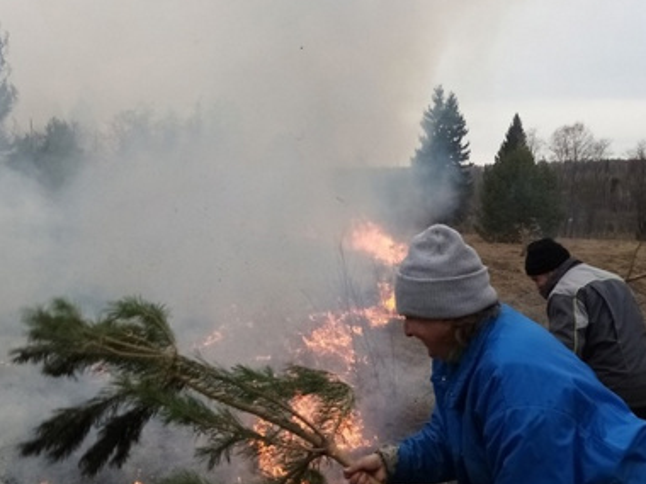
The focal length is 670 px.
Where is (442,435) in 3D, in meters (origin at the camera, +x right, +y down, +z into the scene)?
(0.45, 0.73, 2.44)

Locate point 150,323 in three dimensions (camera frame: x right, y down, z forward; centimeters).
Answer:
(-67, 32, 265)

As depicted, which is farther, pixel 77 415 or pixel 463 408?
pixel 77 415

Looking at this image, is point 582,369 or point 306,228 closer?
point 582,369

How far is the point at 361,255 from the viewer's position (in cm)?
1137

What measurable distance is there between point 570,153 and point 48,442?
78.3m

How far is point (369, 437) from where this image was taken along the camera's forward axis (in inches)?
234

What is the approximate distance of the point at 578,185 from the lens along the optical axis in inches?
1923

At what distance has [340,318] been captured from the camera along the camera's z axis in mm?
9101

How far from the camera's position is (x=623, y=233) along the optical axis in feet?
124

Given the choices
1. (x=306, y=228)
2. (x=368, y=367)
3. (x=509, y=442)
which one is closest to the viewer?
(x=509, y=442)

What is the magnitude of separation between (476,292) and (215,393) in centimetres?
116

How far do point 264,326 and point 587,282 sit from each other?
510 cm

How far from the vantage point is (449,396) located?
1972 mm

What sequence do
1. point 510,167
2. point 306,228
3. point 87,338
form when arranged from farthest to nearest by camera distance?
point 510,167 > point 306,228 > point 87,338

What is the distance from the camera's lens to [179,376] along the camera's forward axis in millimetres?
2573

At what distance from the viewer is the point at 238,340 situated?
7751 mm

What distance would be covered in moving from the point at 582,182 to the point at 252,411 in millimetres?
52588

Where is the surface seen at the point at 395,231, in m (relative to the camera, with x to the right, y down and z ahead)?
(1.41, -0.19, 12.88)

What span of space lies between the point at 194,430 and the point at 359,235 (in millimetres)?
9307

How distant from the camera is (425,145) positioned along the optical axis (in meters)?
32.7

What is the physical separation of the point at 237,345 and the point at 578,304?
15.6ft

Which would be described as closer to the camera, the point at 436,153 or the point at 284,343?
the point at 284,343
